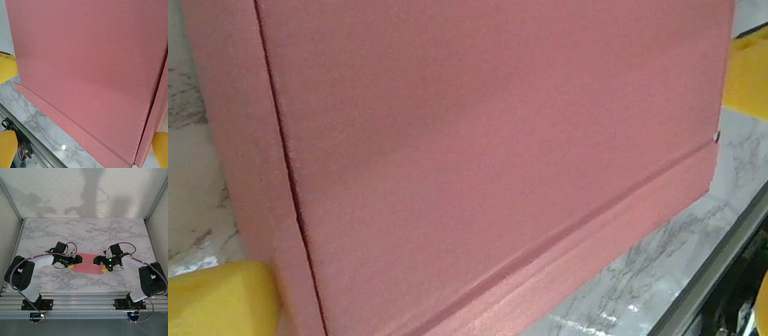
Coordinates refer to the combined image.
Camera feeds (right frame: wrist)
Prompt: Teleop check: in the wrist view, should I jog up or down to line up with the paper box at (490, 81), and how far? Answer in cm. Say it as you would aloud.
Response: Three centimetres up

Prompt: Depth of the paper box at (490, 81) from the viewer? Answer in cm. Say it as you would aloud.
Response: Twelve centimetres

